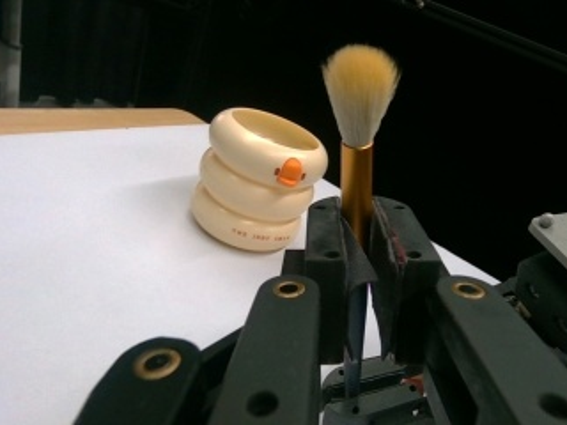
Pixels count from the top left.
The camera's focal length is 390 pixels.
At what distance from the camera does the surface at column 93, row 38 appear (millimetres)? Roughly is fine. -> approximately 1714 millimetres
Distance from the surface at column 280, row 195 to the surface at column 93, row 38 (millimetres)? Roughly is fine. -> approximately 1781 millimetres
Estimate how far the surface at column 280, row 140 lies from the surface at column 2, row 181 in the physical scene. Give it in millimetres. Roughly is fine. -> approximately 221 millimetres
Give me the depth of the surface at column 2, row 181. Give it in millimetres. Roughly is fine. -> approximately 311 millimetres
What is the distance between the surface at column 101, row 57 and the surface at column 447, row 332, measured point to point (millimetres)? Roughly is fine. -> approximately 2032 millimetres
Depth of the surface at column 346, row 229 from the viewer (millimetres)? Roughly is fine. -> approximately 95 millimetres
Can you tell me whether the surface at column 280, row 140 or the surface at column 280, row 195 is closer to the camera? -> the surface at column 280, row 195
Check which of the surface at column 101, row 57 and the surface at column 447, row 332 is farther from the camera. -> the surface at column 101, row 57
